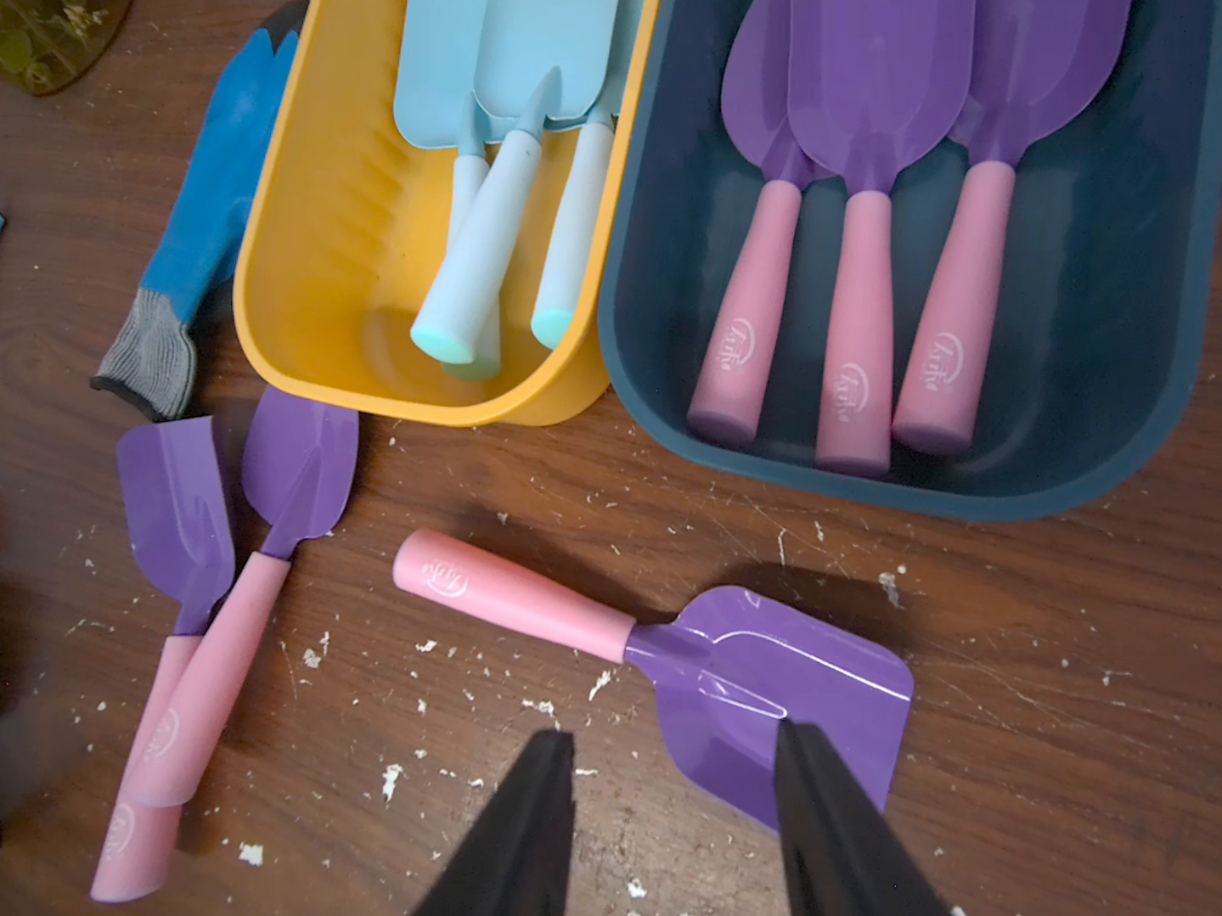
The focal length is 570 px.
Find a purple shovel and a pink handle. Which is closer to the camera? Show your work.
Purple shovel: at (744, 665), depth: about 21.2 cm
Pink handle: at (444, 570), depth: about 23.5 cm
Comparison: 21.2 < 23.5
Closer to the camera: purple shovel
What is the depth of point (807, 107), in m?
0.230
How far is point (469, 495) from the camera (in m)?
0.272
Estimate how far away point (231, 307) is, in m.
0.319
